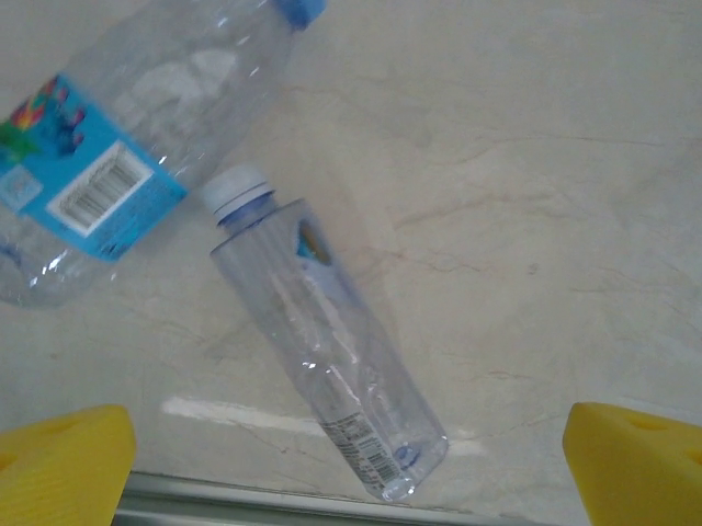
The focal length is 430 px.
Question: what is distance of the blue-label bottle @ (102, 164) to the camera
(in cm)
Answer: 17 centimeters

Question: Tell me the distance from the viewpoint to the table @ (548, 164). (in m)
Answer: 0.27 meters

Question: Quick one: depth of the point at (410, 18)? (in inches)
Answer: 10 inches

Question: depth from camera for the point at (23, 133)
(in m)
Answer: 0.16 meters

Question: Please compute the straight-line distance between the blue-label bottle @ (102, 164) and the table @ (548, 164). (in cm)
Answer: 25 centimeters

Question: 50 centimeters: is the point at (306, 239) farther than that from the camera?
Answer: no

